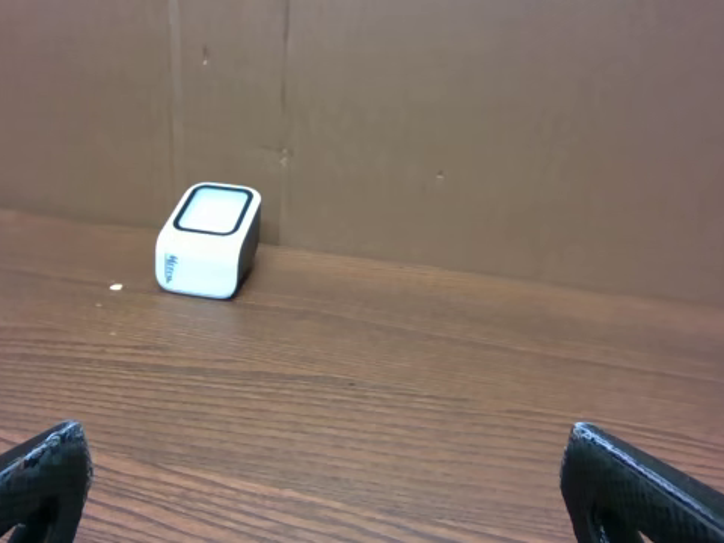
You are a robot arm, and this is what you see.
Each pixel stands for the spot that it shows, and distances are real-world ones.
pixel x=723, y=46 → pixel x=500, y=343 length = 379 mm
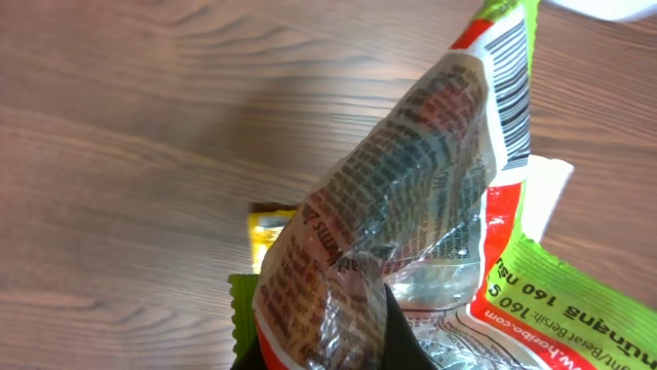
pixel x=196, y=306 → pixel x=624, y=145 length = 479 mm
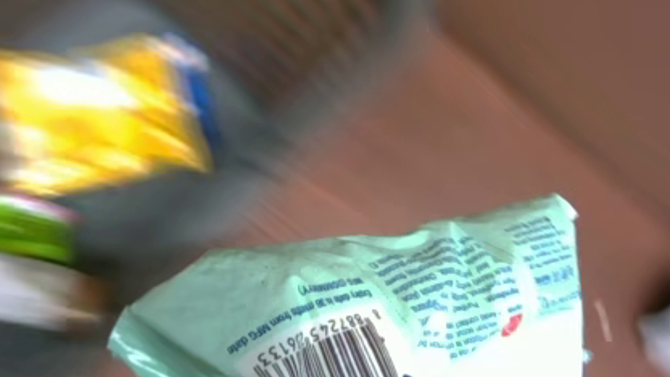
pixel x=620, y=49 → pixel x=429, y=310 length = 563 mm
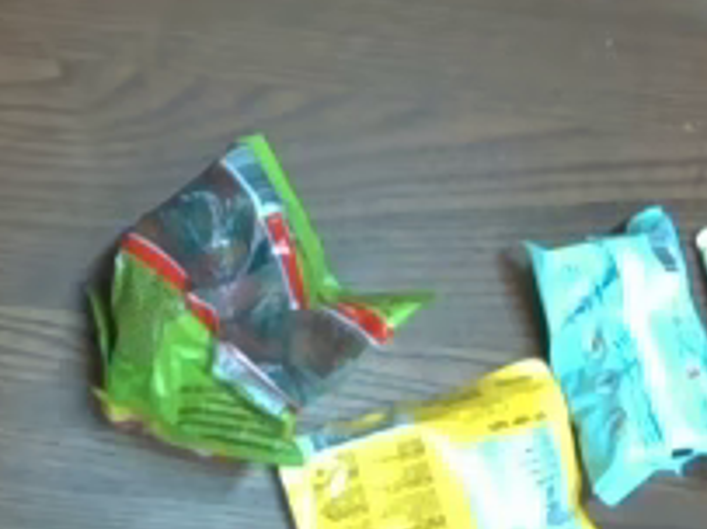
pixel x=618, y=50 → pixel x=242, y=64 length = 198 mm
